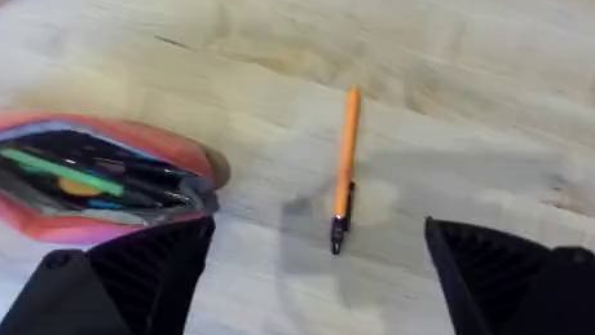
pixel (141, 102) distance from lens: 43.4 centimetres.
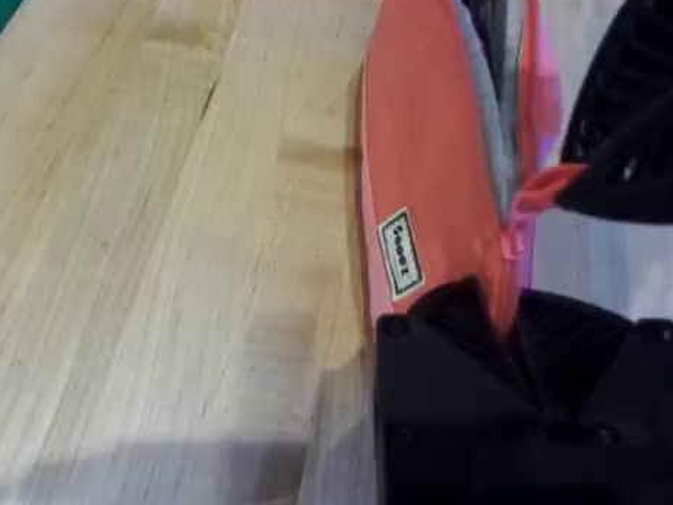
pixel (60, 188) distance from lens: 27.0 centimetres.
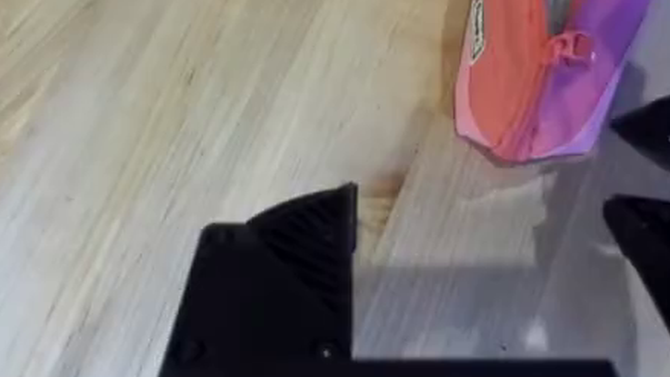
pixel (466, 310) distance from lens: 29.7 centimetres.
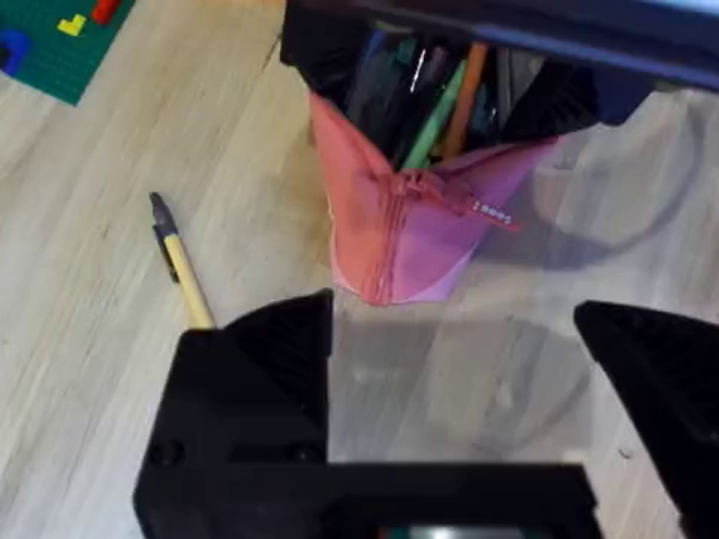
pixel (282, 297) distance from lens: 36.2 centimetres.
